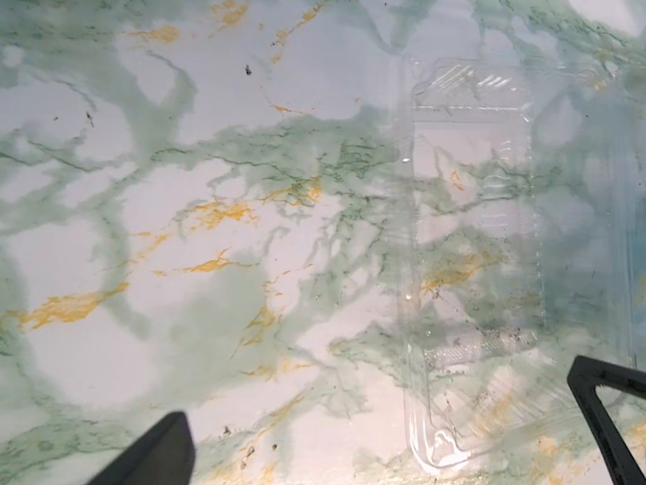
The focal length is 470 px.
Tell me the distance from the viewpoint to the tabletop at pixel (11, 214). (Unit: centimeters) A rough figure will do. I'd say 22cm.
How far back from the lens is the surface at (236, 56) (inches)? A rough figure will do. It's about 9in away.
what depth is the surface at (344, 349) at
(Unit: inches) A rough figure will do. 10in, roughly.
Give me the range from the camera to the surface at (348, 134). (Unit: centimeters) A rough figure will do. Roughly 25cm from the viewpoint.
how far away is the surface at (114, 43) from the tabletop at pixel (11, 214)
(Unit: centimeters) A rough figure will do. Approximately 8cm.
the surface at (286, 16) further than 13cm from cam Yes.
